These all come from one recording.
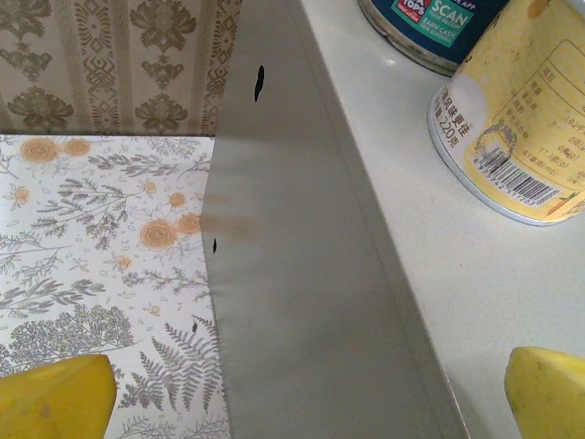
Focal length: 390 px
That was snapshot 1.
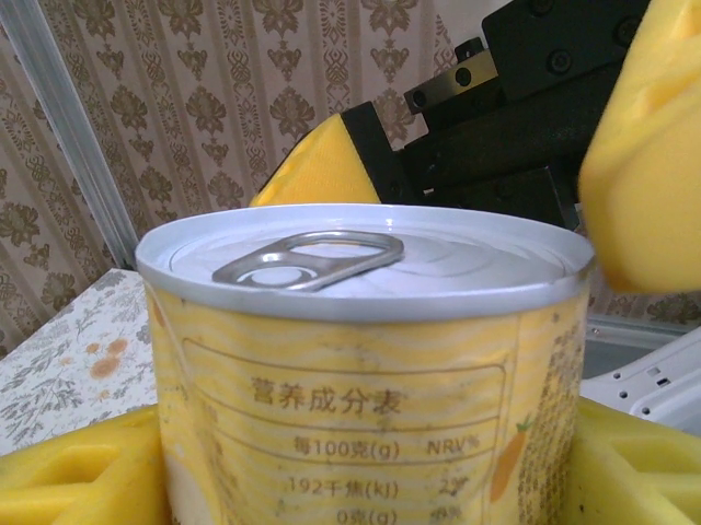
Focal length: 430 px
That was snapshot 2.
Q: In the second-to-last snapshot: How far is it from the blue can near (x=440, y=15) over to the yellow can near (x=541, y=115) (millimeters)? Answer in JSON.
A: {"result_mm": 69}
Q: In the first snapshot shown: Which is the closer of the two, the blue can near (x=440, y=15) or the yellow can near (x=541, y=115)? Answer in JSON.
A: {"result": "yellow can"}
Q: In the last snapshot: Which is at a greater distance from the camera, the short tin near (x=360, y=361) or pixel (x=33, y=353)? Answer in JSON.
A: {"result": "pixel (x=33, y=353)"}
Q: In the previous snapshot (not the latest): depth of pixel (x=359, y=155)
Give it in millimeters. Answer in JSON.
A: {"result_mm": 137}
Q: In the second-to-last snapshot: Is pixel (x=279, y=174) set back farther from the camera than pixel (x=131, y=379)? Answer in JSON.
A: {"result": false}
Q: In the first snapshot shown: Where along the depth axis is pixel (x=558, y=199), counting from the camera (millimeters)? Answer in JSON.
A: {"result_mm": 132}
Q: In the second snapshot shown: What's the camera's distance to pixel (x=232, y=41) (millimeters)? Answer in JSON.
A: {"result_mm": 562}
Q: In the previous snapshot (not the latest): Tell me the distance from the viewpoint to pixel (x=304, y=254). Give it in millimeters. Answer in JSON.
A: {"result_mm": 185}
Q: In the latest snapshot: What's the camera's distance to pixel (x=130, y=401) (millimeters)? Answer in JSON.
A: {"result_mm": 570}
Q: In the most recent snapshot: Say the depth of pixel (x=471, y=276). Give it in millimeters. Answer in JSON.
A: {"result_mm": 67}
